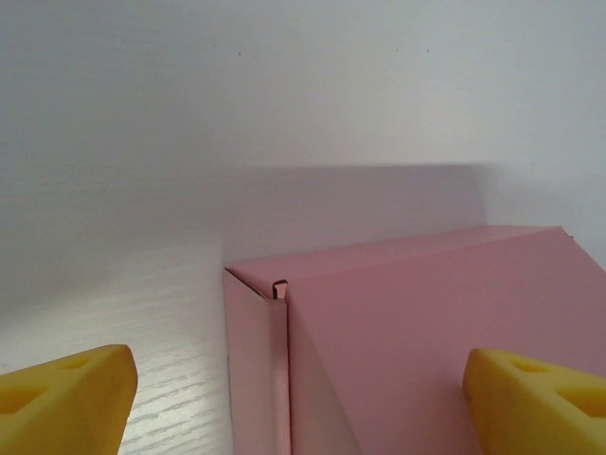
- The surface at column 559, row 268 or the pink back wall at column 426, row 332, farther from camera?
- The surface at column 559, row 268 is farther.
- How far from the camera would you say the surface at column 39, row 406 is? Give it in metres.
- Around 0.06 m.
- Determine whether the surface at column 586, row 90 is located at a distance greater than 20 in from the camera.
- no
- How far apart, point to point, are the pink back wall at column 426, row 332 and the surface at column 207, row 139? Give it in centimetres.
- Estimated: 9 cm.
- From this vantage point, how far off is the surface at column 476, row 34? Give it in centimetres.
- About 18 cm from the camera.
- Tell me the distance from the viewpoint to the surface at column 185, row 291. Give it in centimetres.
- Somewhere near 13 cm.
